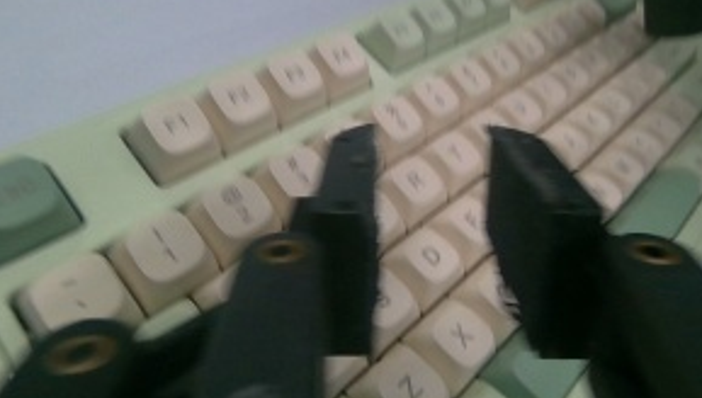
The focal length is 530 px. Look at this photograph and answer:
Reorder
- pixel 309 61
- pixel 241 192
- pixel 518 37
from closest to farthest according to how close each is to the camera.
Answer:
pixel 241 192, pixel 309 61, pixel 518 37

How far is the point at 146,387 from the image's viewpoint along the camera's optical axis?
6.5 centimetres

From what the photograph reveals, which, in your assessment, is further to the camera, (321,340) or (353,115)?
(353,115)

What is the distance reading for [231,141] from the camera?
14.0 centimetres

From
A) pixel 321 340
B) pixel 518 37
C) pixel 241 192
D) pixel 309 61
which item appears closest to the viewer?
pixel 321 340

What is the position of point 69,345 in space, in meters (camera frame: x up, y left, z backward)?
(-0.017, 0.032, -0.063)

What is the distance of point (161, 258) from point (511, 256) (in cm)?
7.2

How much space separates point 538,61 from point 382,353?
0.130 metres

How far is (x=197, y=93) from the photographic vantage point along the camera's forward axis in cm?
14.0

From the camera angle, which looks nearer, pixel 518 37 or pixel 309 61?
pixel 309 61

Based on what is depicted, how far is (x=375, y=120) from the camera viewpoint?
0.504ft

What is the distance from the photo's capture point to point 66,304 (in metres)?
0.105

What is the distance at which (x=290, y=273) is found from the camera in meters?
0.070

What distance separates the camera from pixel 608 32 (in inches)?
8.82

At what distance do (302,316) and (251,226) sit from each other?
0.218 ft

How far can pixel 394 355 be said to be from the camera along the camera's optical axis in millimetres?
122

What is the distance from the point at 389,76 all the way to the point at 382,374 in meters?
0.099

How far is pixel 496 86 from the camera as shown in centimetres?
18.0

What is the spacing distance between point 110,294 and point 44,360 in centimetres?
5.0

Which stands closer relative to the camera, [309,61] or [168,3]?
[309,61]

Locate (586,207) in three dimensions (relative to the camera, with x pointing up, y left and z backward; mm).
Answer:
(-1, -34, -74)

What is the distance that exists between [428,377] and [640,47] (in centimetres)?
19.0

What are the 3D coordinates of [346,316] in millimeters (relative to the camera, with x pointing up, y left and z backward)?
(-18, 1, -83)
